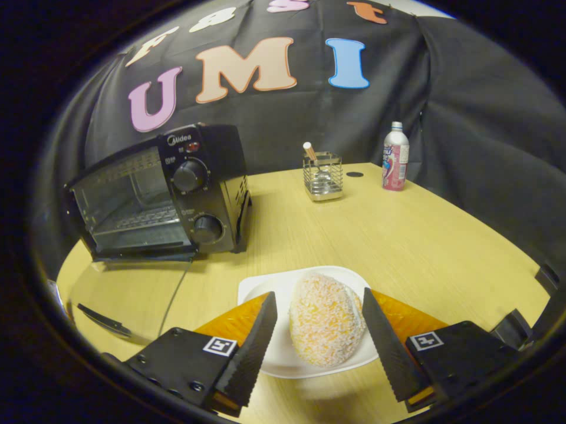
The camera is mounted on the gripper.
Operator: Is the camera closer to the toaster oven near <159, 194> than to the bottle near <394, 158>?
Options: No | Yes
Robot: No
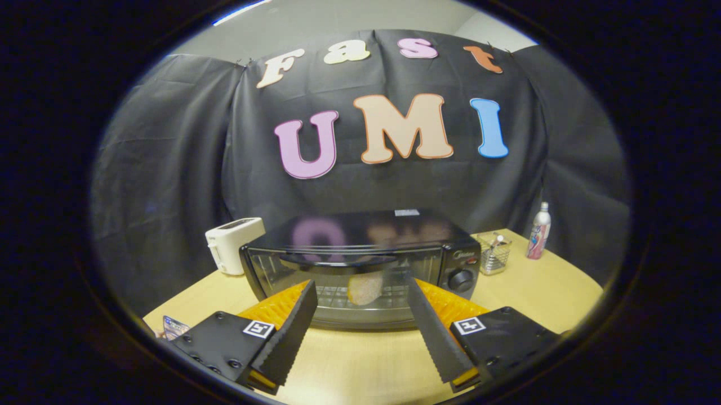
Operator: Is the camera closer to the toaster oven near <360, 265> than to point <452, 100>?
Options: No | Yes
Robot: Yes
